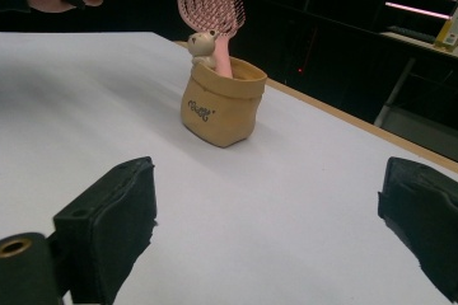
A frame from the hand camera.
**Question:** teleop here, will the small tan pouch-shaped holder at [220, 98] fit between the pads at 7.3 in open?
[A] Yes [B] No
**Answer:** [A]

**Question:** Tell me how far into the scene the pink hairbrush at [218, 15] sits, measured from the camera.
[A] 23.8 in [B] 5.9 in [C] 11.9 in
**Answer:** [C]

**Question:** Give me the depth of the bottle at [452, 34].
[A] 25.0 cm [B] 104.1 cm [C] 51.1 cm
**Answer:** [B]

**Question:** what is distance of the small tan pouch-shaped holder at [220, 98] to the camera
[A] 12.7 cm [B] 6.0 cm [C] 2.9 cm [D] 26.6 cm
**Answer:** [D]

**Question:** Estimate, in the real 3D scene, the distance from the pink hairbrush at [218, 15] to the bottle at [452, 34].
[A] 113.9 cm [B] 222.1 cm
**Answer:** [A]

